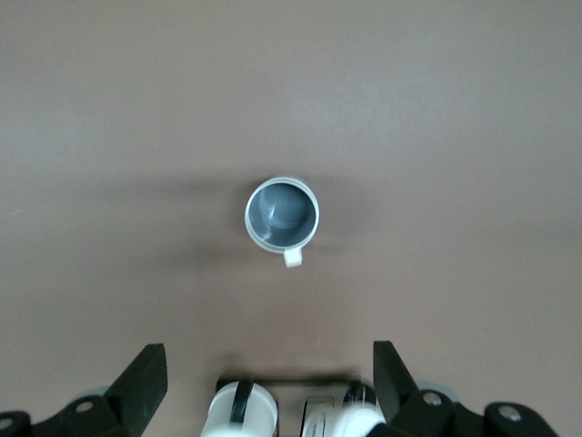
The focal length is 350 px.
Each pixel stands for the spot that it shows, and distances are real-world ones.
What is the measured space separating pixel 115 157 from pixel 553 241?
62.0 centimetres

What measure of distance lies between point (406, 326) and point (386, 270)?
0.095 m

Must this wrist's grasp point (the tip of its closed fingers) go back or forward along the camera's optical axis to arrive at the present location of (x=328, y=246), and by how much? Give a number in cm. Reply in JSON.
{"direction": "forward", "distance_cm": 33.7}

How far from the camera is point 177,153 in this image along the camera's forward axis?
1.567 feet

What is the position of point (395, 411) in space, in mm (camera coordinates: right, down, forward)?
(34, 63, 115)

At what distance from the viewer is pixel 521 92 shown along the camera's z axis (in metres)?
0.446

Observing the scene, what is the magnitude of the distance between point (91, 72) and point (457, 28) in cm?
47.1

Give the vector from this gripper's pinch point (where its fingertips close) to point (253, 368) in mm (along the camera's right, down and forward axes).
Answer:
(-52, 172, 385)

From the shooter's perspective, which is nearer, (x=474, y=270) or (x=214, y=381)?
(x=474, y=270)

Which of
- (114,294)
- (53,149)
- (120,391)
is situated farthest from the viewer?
(114,294)

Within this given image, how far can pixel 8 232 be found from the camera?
510 mm

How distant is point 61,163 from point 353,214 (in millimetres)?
412

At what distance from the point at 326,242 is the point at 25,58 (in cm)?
46.7

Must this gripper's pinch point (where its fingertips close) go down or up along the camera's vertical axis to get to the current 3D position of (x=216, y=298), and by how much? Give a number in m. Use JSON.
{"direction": "down", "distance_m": 0.057}

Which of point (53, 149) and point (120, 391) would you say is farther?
point (53, 149)

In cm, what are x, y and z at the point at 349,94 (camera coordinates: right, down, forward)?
(7.3, -16.2, 45.3)

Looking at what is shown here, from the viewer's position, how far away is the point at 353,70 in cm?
44.6

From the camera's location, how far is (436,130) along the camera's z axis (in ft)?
1.509

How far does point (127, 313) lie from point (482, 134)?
56.7 centimetres

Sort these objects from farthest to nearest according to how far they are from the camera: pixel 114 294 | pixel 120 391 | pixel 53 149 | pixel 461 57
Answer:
pixel 114 294 → pixel 53 149 → pixel 461 57 → pixel 120 391

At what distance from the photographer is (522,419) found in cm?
9.2

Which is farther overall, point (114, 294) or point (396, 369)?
point (114, 294)

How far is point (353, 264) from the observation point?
0.505 metres

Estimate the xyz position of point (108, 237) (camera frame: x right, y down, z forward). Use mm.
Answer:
(-267, 25, 507)

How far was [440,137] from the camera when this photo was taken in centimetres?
46.2

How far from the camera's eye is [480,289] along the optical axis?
1.664 feet

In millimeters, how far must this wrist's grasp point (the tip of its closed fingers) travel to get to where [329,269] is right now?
351
